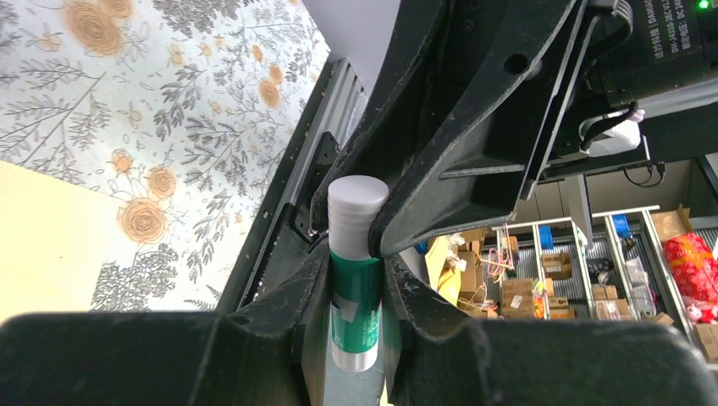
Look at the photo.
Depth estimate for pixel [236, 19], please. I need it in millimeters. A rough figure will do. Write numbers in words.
four hundred seventy-four millimetres
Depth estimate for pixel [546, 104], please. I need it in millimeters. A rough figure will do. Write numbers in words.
one hundred forty-two millimetres
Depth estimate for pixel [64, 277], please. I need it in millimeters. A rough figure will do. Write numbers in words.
two hundred sixty-two millimetres
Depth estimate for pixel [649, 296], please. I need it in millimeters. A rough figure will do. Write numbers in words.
three thousand one hundred eighty-eight millimetres
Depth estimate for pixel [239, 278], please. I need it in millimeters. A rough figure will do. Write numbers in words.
four hundred eleven millimetres
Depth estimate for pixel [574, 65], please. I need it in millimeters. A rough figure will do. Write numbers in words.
one hundred forty-six millimetres
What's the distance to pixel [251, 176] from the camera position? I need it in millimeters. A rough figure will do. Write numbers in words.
four hundred fifty-two millimetres
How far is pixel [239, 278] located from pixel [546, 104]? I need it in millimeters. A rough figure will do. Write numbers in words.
three hundred sixty-three millimetres
